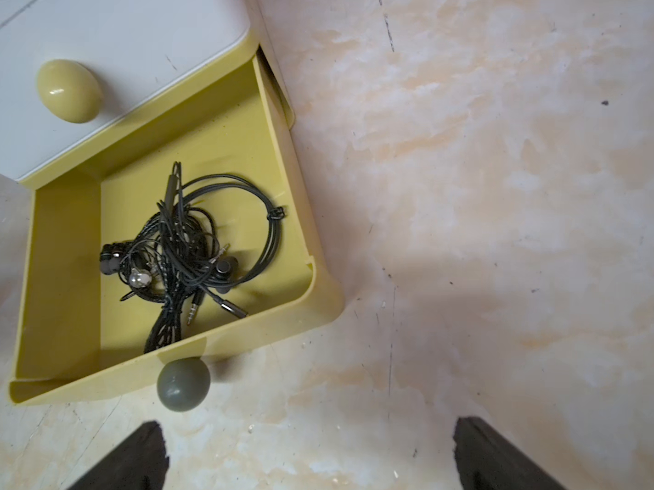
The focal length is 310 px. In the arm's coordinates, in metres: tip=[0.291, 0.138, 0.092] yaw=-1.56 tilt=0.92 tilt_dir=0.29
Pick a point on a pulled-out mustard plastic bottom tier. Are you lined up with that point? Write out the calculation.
Pulled-out mustard plastic bottom tier: pixel (82, 333)
Going straight down, the gripper lands at: (361, 430)
Offset right in the picture ≈ -0.203 m
Offset up in the picture ≈ 0.057 m
Picture right, in the arm's axes = (cos(yaw), sin(yaw)) = (cos(-1.56), sin(-1.56)) = (0.011, -1.000)
Picture up, in the arm's axes = (-sin(yaw), cos(yaw)) = (1.000, 0.011)
Move = offset right × picture right + offset up × picture up = -0.203 × (0.011, -1.000) + 0.057 × (1.000, 0.011) = (0.055, 0.204) m
New position = tip + move = (0.291, 0.138) + (0.055, 0.204) = (0.346, 0.342) m
Distance to move = √(0.055² + 0.204²) = 0.211 m
Lined up (within 0.02 m)? 0.211 ≥ 0.02, so no
